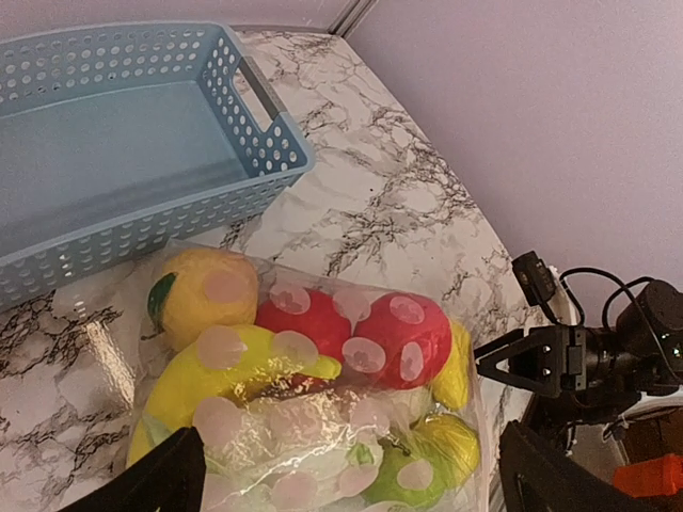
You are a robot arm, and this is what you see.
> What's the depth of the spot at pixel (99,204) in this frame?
0.251 m
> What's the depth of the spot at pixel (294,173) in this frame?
0.274 m
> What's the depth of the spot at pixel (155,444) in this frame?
0.154 m
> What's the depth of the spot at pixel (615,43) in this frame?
0.372 m
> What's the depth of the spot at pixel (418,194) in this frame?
0.513 m
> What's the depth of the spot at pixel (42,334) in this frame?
0.190 m
